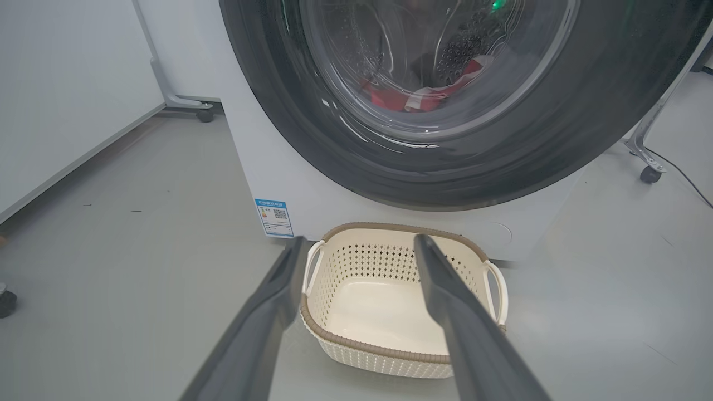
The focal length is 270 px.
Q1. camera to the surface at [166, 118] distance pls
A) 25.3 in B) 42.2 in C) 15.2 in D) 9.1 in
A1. B

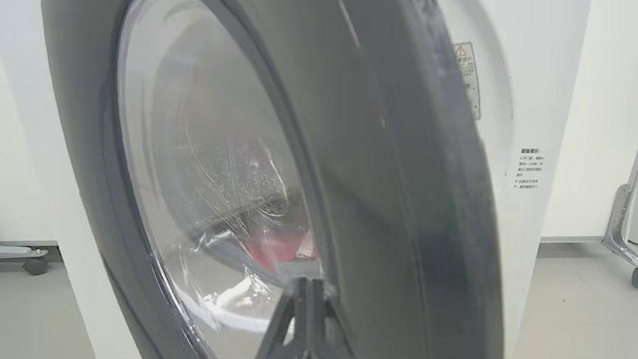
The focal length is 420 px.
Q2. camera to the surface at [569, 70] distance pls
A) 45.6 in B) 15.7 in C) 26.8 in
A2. B

